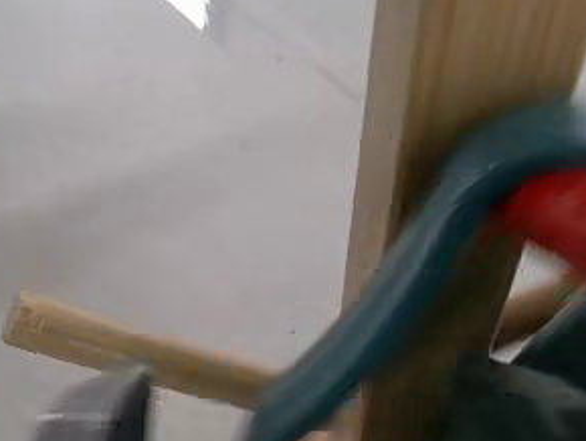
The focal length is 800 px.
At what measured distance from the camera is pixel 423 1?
0.361ft

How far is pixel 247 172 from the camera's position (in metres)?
0.387

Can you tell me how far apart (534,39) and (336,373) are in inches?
2.18

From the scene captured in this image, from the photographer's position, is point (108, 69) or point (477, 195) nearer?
point (477, 195)

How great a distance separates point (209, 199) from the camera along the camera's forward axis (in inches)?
14.55

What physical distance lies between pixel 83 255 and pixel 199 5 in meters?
0.251

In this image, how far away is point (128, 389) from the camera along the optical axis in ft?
0.310

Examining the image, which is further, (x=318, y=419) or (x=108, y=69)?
(x=108, y=69)

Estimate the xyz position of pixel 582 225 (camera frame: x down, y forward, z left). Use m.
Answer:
(0.001, 0.089, -0.031)

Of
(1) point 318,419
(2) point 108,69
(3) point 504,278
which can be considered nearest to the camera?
(1) point 318,419

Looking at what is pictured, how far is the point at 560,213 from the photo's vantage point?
0.094 metres

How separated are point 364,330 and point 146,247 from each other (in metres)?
0.253

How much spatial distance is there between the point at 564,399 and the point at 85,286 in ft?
0.868

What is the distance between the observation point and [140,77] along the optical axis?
0.457 meters

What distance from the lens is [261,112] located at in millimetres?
431

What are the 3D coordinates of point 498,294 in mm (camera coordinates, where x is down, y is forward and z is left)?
(11, 123, -31)

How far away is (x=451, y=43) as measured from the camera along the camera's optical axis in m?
0.114

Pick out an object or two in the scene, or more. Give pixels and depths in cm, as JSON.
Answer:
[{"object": "teal handle", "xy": [391, 322], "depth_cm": 9.6}]
